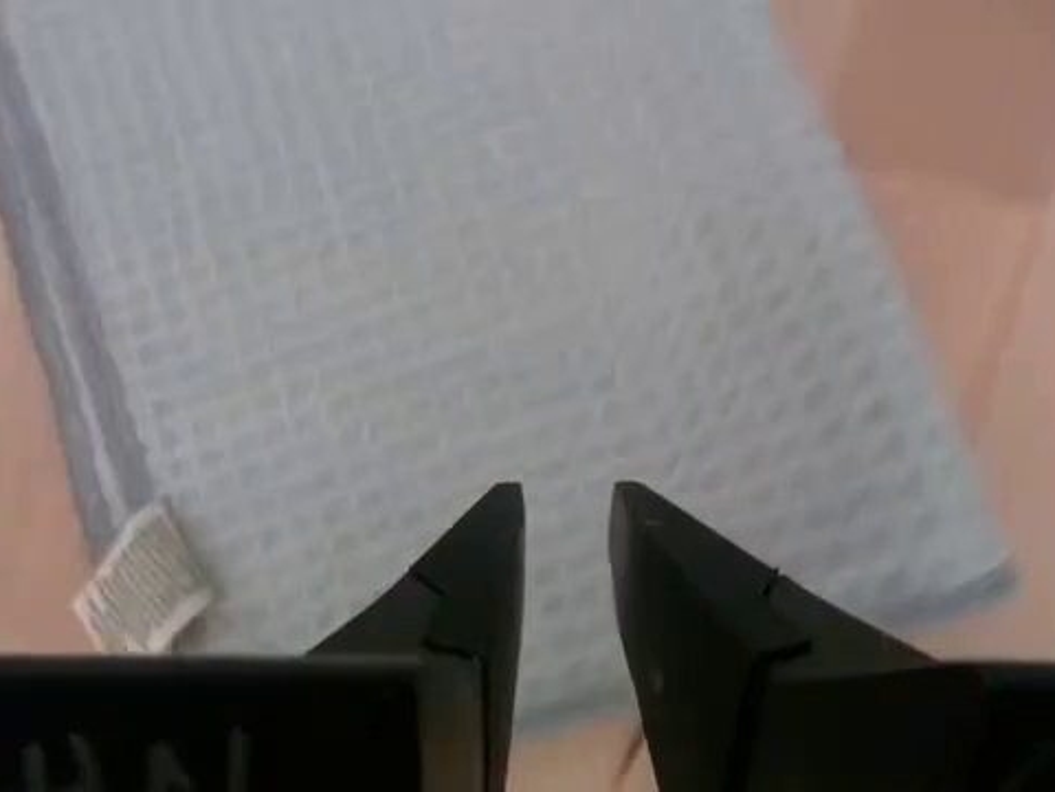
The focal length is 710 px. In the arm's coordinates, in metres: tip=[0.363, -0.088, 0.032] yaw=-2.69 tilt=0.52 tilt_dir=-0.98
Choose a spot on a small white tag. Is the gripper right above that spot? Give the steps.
Small white tag: at (148, 592)
Going straight down, the gripper lands at: (557, 526)
Offset right in the image ≈ -0.091 m
Offset up in the image ≈ -0.015 m
Image right, in the arm's axes = (cos(yaw), sin(yaw)) = (cos(-2.69), sin(-2.69)) = (-0.900, -0.436)
Image up, in the arm's axes = (-sin(yaw), cos(yaw)) = (0.436, -0.900)
Move = offset right * image right + offset up * image up = -0.091 * (-0.900, -0.436) + (-0.015) * (0.436, -0.900) = (0.075, 0.053) m
Goal = tip + move = (0.363, -0.088) + (0.075, 0.053) = (0.438, -0.035) m
Distance to move = sqrt(0.075^2 + 0.053^2) = 0.092 m
Lined up (within 0.02 m)? 0.092 >= 0.02, so no
